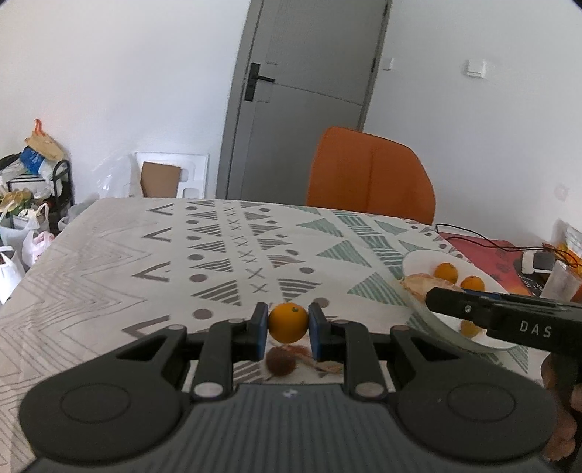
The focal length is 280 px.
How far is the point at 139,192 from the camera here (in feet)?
4.55

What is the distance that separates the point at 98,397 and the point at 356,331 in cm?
8.5

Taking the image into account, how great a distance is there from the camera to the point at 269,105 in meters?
1.50

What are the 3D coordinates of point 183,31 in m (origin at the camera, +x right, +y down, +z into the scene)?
(-0.601, -1.160, 1.141)

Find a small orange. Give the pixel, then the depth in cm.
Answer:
(288, 322), 13.0 cm

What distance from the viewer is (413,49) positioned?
1.18 metres

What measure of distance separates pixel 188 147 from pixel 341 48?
1124 mm

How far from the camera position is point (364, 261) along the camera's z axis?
1.269 ft

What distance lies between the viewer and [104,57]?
41.67 inches

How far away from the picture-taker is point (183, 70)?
1264 mm

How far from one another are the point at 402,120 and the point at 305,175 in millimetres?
719

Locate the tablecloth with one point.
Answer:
(107, 263)

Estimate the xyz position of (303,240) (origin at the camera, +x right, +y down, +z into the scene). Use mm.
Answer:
(18, 5, 404)

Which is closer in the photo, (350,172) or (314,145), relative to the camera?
(350,172)

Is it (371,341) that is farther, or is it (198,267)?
(198,267)

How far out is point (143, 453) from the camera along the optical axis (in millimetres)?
34

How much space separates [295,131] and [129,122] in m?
1.01

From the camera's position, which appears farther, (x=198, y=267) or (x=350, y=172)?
(x=350, y=172)

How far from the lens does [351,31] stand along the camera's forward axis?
4.479 feet
